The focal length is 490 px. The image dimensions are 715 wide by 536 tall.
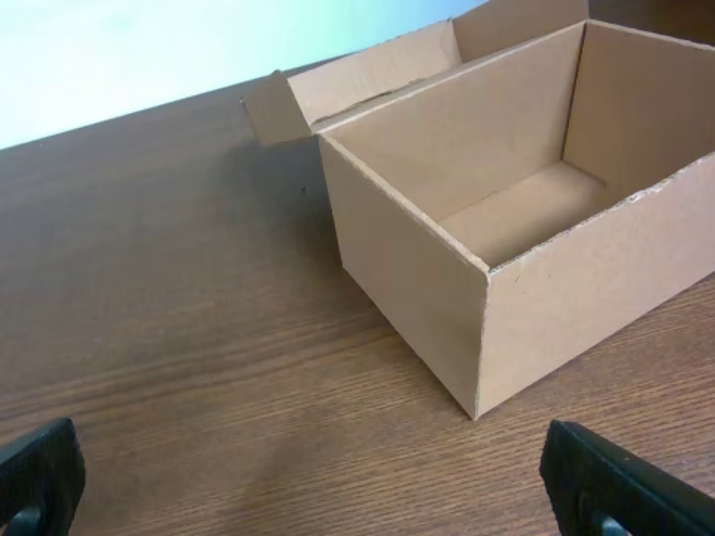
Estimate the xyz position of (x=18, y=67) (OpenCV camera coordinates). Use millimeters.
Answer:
(-369, -219, 492)

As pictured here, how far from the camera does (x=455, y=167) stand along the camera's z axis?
12.73 inches

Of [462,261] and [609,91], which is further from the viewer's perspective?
[609,91]

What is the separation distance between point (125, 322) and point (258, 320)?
3.77 inches

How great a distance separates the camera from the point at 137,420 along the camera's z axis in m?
0.264

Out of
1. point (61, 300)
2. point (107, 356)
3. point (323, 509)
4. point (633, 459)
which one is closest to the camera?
point (633, 459)

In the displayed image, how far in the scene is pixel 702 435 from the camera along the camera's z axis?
0.749 feet

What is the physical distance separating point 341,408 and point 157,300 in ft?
0.525

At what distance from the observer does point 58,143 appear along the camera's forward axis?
0.529m

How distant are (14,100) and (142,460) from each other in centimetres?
48.1

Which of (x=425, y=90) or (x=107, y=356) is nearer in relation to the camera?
(x=425, y=90)

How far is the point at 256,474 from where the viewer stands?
23.6 cm

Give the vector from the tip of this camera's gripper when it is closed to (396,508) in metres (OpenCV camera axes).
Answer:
(0.026, 0.074, 0.124)

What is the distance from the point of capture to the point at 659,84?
287 millimetres

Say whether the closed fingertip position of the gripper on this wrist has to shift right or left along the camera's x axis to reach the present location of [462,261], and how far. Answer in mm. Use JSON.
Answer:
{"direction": "right", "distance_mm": 47}

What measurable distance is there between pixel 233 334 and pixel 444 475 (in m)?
0.149

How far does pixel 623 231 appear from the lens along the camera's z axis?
20.2 cm

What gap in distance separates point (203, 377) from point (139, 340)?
6.1cm

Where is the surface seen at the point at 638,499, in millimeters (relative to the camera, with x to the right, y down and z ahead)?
(40, 33, 72)

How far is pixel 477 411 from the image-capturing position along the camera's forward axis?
0.781 feet

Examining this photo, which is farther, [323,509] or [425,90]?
[425,90]

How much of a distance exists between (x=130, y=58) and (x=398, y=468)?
0.518m

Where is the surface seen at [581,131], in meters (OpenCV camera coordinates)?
(0.156, -0.096, 0.351)

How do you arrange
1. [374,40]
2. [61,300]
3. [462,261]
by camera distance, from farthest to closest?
[374,40] > [61,300] > [462,261]

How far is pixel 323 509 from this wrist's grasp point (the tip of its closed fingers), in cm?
14.8

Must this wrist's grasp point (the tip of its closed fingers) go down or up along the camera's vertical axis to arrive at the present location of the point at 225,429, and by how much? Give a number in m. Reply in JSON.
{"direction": "down", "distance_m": 0.052}

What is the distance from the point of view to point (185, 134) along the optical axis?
1.641 ft
